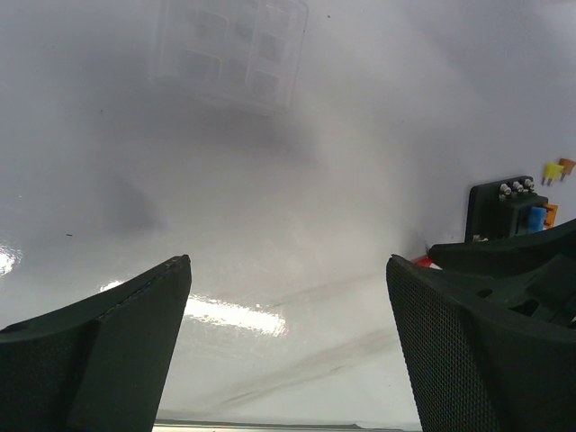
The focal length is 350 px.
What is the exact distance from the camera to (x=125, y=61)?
0.14 metres

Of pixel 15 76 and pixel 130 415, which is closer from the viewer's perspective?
pixel 130 415

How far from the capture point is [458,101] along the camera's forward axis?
0.23 metres

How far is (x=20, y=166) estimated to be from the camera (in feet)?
0.46

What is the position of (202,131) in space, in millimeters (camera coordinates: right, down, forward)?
(-40, -40, 166)

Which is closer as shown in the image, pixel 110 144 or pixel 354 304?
pixel 110 144

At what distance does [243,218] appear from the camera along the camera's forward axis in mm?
186

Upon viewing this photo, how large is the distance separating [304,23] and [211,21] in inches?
1.87

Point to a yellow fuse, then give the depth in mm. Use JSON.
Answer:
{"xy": [552, 169], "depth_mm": 298}

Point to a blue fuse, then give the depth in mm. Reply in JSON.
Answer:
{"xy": [536, 219], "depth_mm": 264}

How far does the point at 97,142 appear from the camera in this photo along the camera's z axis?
0.486 ft

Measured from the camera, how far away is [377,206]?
22.5 centimetres

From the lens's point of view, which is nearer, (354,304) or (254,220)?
(254,220)

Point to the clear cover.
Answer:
(232, 49)

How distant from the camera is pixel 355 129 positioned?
0.665 ft

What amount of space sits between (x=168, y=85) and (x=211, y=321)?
4.81 inches

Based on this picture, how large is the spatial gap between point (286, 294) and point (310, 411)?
99mm

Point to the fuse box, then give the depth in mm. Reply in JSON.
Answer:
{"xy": [506, 209], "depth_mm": 260}

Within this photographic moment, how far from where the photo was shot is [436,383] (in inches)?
3.96

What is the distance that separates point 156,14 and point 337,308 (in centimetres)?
18.9

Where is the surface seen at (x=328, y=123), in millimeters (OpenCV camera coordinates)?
(22, -52, 194)
